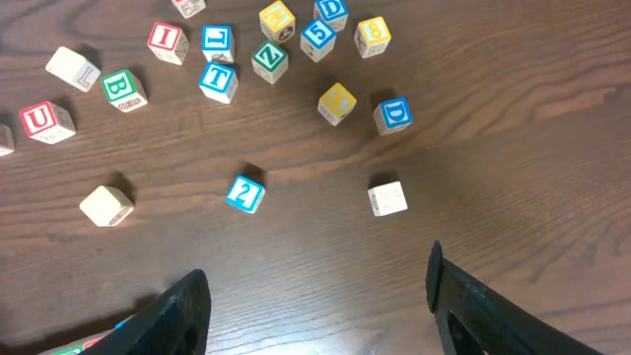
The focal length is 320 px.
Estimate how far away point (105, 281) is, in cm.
33.2
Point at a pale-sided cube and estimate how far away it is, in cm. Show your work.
Pixel: (69, 65)
Opposite edges: (66, 81), (81, 55)
Size in pixels = √((81 − 66)² + (81 − 55)²) = 30 px
Physical size ≈ 3.1 cm
Depth = focal length × physical size / size in pixels = 320 × 3.1 / 30 = 33.1 cm
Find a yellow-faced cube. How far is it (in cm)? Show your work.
Pixel: (336, 105)
Opposite edges: (324, 116), (348, 91)
Size in pixels = √((348 − 324)² + (116 − 91)²) = 35 px
Physical size ≈ 3.8 cm
Depth = focal length × physical size / size in pixels = 320 × 3.8 / 35 = 34.7 cm
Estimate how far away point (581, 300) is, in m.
0.364
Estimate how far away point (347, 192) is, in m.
0.363
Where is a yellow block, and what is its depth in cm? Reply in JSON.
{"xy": [277, 15], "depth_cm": 35.7}
